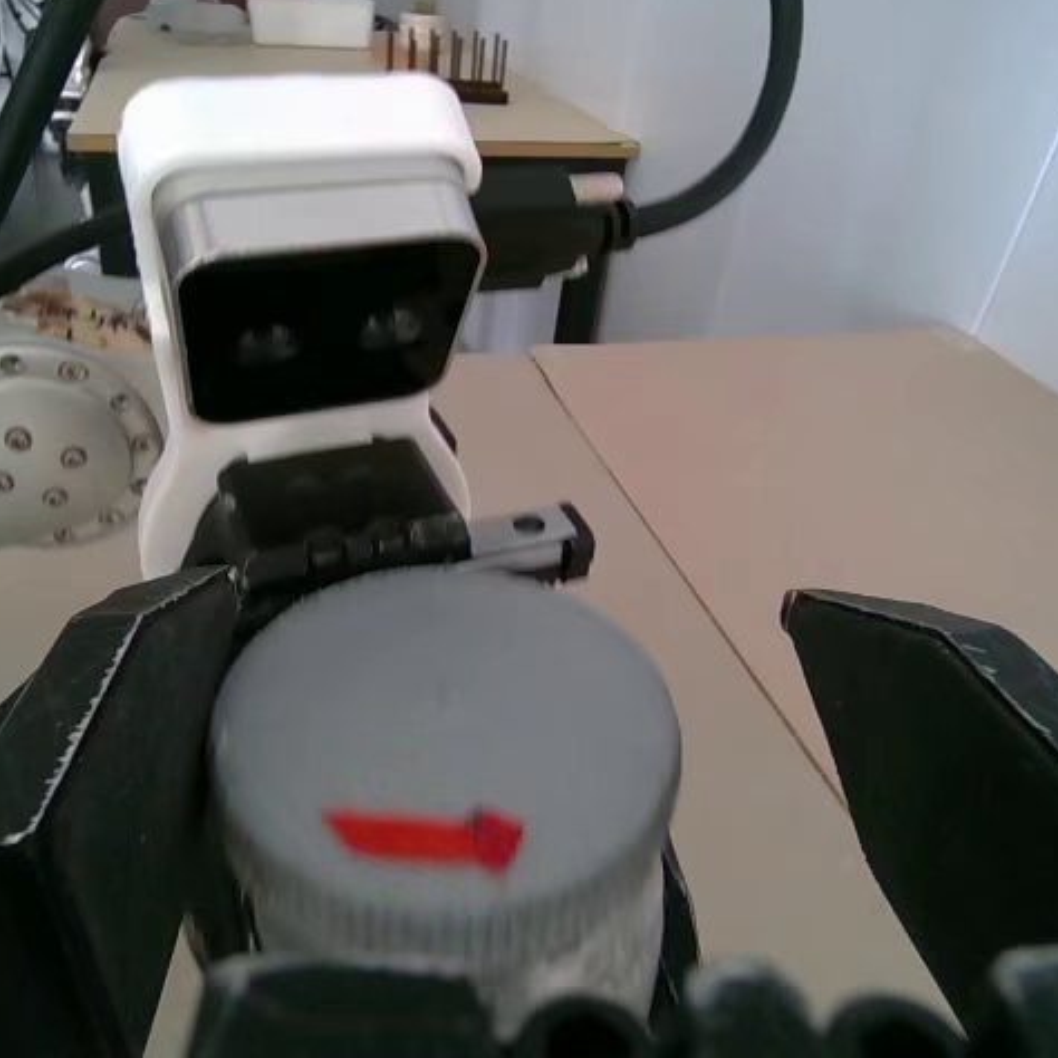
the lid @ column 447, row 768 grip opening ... 1.8 in
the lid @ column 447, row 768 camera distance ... 3.3 in
